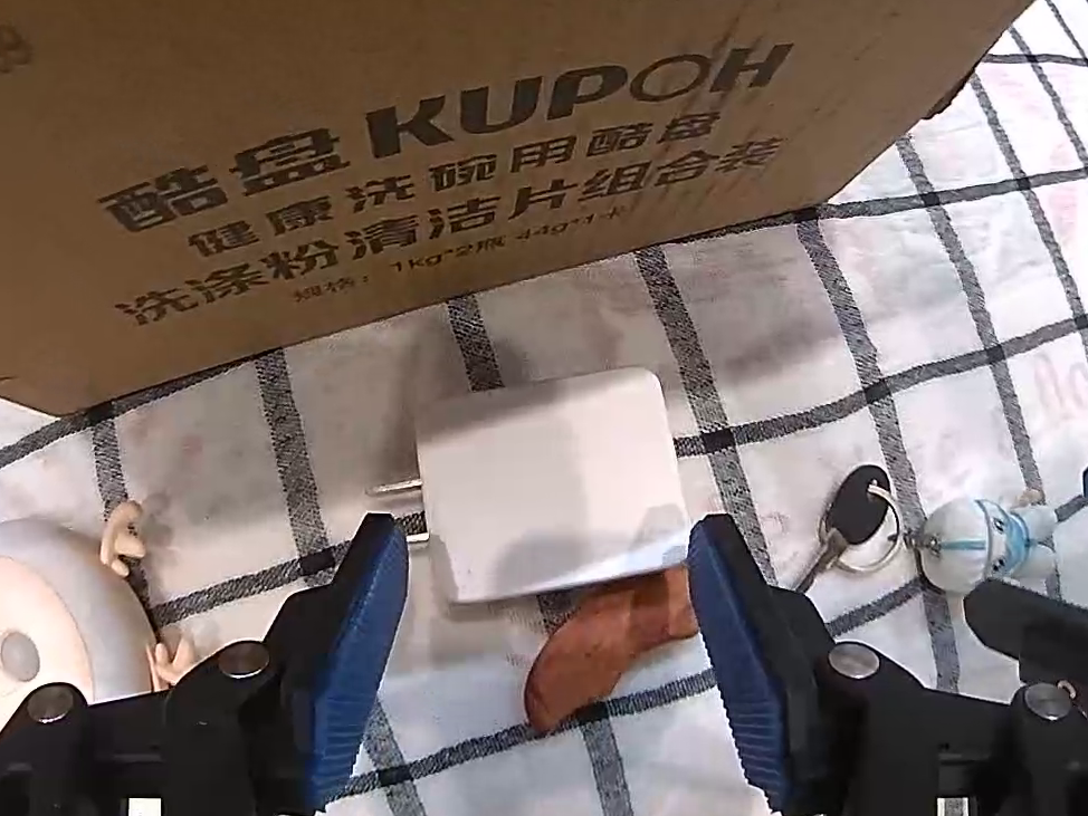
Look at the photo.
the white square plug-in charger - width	2.1 in
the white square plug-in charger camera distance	5.5 in
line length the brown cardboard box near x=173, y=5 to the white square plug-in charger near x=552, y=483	4.4 in
